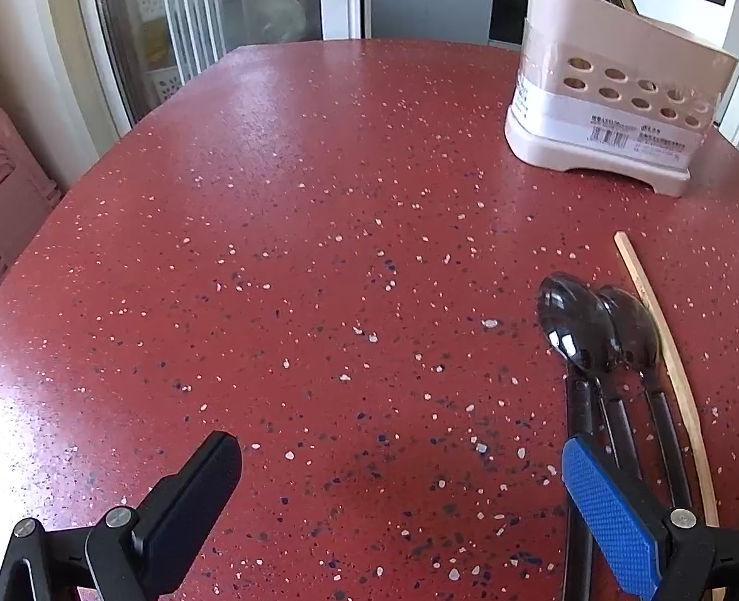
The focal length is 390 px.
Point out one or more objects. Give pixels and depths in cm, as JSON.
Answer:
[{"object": "single wooden chopstick", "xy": [667, 359], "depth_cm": 14.3}, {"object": "pink utensil holder", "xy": [611, 101], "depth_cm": 19.2}, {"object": "red speckled table", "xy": [303, 270], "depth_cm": 19.0}]

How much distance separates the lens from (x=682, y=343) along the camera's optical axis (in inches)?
5.87

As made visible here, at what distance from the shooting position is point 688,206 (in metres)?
0.22

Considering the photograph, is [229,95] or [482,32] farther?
[482,32]

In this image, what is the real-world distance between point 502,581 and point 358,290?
0.14 meters

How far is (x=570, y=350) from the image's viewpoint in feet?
0.48

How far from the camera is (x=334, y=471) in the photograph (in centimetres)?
12.8

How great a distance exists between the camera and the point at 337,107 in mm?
315

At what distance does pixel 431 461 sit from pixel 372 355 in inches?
1.95

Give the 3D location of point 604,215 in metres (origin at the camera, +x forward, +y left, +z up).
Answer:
(0.212, -0.148, 0.057)

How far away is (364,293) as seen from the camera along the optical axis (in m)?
0.18

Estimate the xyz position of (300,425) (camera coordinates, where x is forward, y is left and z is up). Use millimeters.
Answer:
(140, 27, -47)

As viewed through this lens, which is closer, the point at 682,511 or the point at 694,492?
the point at 682,511

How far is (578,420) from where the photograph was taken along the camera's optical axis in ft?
0.42

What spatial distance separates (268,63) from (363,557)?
21.24 inches

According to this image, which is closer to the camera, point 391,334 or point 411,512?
point 411,512

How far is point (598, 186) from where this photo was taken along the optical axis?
232 mm

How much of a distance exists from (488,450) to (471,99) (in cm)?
31.9
